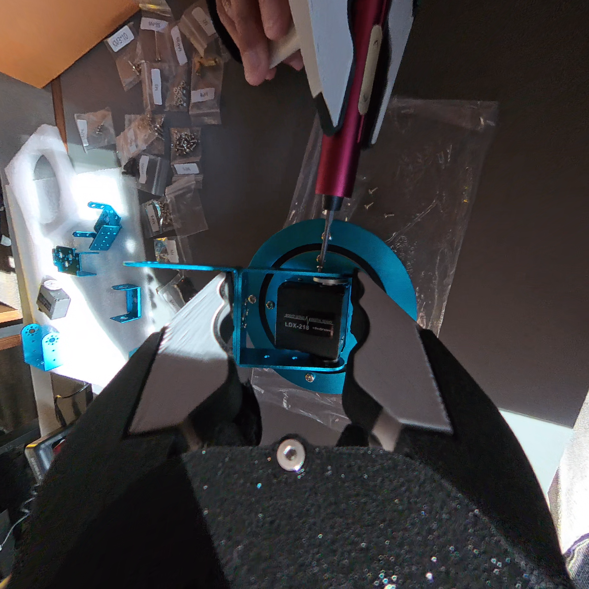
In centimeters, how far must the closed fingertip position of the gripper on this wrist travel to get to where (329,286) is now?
2.4

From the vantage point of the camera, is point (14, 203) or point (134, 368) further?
point (14, 203)

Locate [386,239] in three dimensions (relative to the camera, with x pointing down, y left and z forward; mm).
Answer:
(-48, -80, 213)

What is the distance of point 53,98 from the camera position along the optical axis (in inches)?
12.66

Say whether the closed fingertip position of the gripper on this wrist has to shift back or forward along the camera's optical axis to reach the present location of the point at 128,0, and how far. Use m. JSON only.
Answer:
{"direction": "forward", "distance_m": 0.089}

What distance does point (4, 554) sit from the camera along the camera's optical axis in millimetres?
1020

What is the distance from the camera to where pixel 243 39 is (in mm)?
129

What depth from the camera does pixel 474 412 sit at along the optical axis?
0.064m

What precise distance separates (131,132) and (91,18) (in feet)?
0.337

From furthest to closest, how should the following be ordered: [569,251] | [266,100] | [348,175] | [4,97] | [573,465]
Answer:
[4,97], [573,465], [266,100], [569,251], [348,175]

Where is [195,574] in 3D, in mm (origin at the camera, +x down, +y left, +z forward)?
(43, 15, 38)

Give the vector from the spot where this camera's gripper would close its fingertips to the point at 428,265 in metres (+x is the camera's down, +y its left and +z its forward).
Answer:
(-0.010, -0.111, 0.053)

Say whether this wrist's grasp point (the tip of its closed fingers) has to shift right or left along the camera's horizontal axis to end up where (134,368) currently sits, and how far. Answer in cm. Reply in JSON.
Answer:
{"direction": "left", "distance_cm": 4.9}

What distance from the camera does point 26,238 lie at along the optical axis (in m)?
0.391

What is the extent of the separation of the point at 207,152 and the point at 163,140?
60mm

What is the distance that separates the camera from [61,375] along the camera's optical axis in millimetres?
429

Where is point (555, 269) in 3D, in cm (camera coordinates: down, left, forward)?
(-1.8, -18.8, 17.8)

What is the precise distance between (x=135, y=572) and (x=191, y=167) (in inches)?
11.93

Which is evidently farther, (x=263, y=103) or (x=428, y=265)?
(x=263, y=103)

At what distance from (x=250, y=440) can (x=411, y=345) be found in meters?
0.267

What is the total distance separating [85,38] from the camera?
0.886 ft

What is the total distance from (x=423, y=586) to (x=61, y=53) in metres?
0.494

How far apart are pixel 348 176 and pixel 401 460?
0.388 ft

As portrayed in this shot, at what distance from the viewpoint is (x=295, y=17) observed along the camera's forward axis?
99mm

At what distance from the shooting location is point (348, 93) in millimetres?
105

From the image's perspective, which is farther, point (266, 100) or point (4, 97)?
point (4, 97)

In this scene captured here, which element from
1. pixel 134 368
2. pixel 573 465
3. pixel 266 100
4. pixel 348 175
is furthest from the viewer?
pixel 573 465
